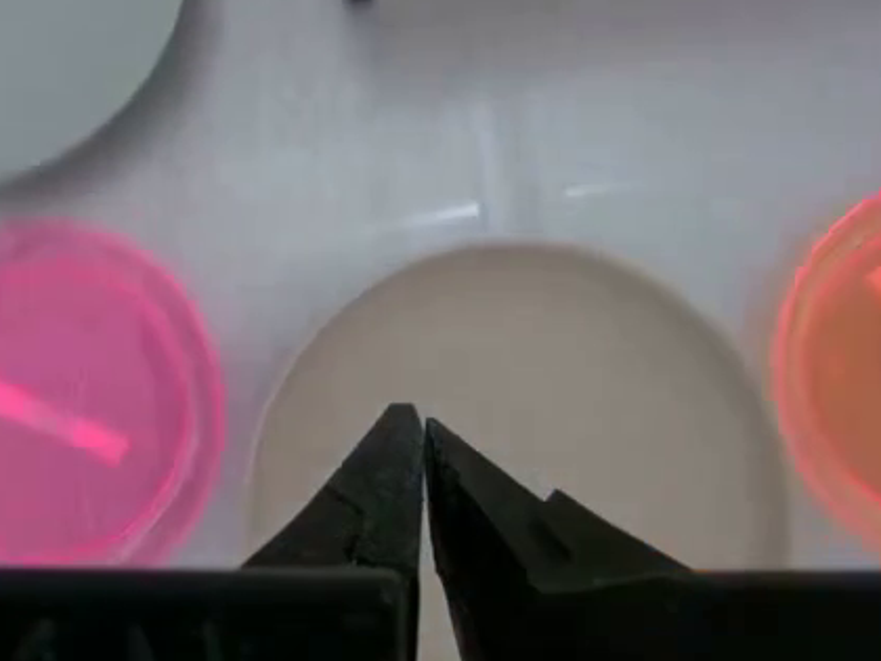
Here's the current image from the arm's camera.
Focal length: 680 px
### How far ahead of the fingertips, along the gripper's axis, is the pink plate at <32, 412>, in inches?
roughly 5.8 inches

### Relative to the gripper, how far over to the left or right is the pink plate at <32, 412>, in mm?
left 136 millimeters

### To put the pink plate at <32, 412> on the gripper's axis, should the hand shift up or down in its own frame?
down

